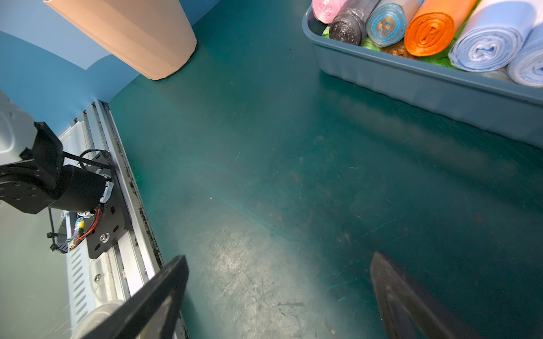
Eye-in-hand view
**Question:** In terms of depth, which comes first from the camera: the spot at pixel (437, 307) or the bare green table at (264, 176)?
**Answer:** The spot at pixel (437, 307)

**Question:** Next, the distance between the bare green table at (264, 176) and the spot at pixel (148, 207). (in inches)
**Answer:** Approx. 8 in

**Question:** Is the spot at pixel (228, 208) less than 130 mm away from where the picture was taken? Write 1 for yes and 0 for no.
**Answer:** 0

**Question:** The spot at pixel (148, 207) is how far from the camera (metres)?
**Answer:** Approx. 0.31 m

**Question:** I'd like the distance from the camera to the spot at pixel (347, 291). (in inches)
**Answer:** Approx. 7 in

